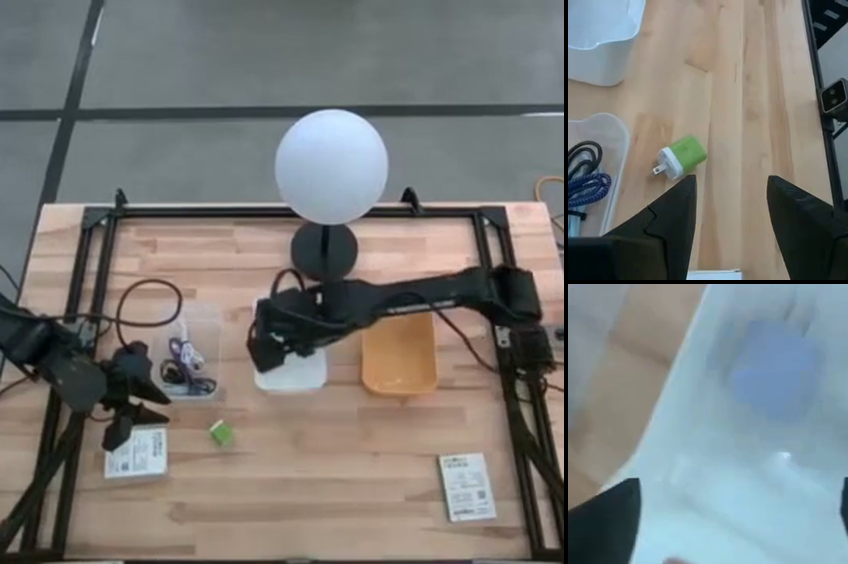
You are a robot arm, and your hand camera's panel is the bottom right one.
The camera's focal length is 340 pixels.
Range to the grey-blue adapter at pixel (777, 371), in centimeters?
The camera is 20.8 centimeters from the grey-blue adapter at pixel (777, 371).
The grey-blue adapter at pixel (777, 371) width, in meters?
It measures about 0.056 meters.
